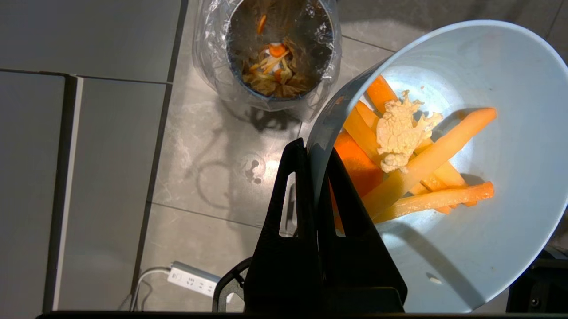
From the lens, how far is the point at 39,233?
0.367 meters

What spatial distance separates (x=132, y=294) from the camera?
0.888 metres

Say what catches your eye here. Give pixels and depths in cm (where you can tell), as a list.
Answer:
- trash bin (270, 53): 69.9 cm
- dish (466, 247)

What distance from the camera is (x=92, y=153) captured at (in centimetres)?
44.2

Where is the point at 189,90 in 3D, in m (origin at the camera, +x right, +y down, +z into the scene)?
(-0.256, -0.197, 0.772)

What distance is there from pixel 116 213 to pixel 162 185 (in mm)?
249

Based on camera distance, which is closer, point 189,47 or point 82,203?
point 82,203

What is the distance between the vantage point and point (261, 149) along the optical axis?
82.5 centimetres

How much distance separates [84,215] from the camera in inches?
18.26

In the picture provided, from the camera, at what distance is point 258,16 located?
0.541m

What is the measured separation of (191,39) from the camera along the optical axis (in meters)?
0.728

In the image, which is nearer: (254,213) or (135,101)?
(135,101)

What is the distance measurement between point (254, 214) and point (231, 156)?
192mm

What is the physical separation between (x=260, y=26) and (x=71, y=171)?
421mm

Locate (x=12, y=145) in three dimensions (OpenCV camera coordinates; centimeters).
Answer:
(-27.8, -1.9, 29.2)

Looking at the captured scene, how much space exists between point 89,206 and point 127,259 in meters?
0.310

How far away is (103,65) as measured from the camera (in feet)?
1.356

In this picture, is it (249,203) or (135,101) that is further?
(249,203)
